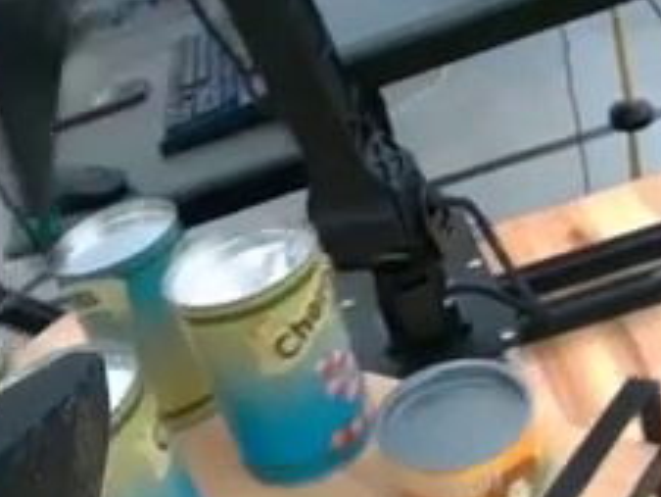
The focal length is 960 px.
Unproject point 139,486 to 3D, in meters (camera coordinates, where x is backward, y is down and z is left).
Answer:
(-0.345, 0.085, 0.069)

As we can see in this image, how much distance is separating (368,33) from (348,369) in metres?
0.637

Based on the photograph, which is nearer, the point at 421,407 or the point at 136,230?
the point at 421,407

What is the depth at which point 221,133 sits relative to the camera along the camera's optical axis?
3.569 ft

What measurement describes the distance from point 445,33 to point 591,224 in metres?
0.283

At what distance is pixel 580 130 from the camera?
289.3 cm

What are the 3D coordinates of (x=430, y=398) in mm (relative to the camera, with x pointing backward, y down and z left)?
(-396, 61, -41)

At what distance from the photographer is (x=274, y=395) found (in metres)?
0.399

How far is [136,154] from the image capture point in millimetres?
1119

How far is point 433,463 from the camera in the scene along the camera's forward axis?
14.26 inches

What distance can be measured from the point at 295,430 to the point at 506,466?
0.095 m

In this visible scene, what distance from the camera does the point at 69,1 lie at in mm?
259

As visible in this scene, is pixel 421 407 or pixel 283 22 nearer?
pixel 421 407

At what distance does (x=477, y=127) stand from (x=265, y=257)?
2826 mm

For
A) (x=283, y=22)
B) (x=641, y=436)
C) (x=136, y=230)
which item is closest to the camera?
(x=641, y=436)

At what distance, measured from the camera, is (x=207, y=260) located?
0.413 meters

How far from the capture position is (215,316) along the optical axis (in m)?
0.383

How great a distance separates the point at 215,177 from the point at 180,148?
0.388 ft

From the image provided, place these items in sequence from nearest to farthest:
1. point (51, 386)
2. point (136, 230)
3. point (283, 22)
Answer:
point (51, 386) → point (136, 230) → point (283, 22)

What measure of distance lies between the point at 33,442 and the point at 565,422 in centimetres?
56.8

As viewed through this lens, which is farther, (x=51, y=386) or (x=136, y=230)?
(x=136, y=230)

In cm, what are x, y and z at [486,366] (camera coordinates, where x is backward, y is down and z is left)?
(-39.5, 4.8, -6.4)

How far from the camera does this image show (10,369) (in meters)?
0.405
